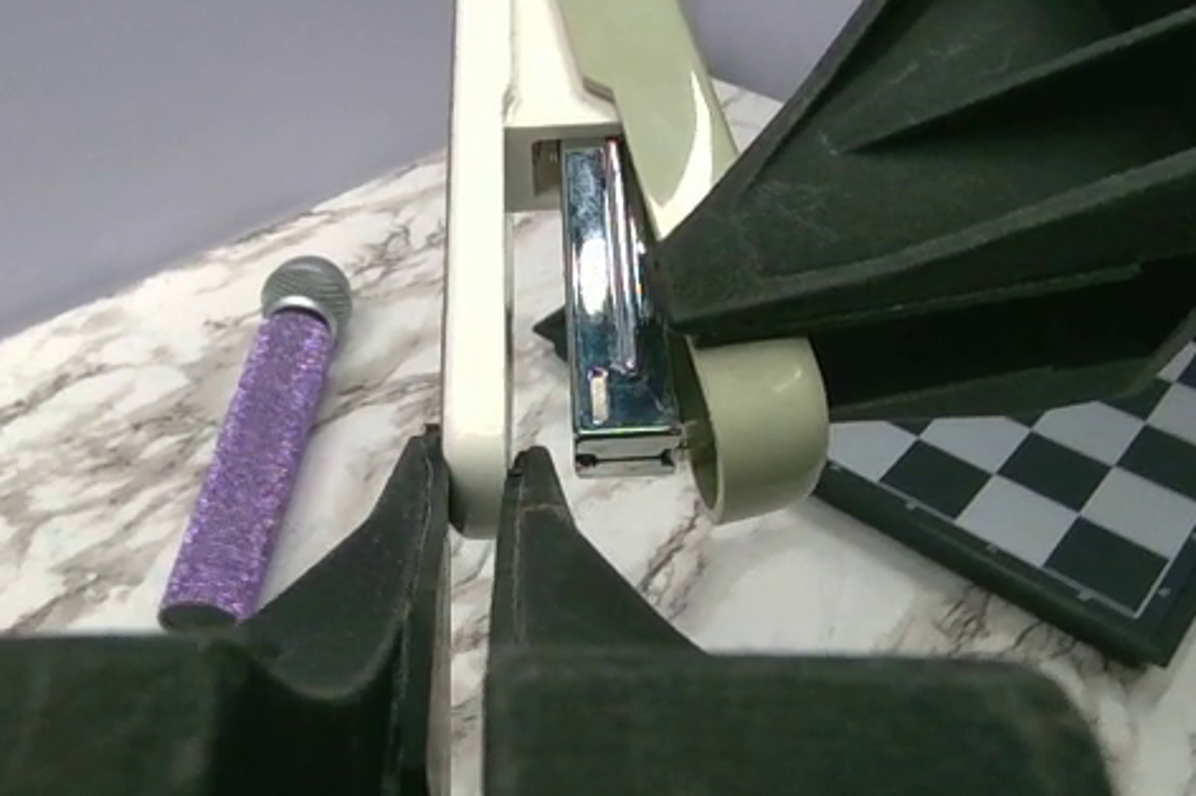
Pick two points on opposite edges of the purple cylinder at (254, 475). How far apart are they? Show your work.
Physical span: about 3.9 cm
Endpoints: (210, 460), (292, 488)
Span in pixels = sqrt((292 - 210)^2 + (488 - 460)^2) = 87 px
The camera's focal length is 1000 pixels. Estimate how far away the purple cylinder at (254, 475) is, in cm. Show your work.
Distance = focal length * physical span / span in pixels = 1000 * 3.9 / 87 = 44.8 cm
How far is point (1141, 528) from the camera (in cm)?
39.2
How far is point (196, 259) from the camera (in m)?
0.663
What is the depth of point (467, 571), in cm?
43.1
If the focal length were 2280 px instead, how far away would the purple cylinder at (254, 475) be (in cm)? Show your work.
Distance = focal length * physical span / span in pixels = 2280 * 3.9 / 87 = 102.2 cm
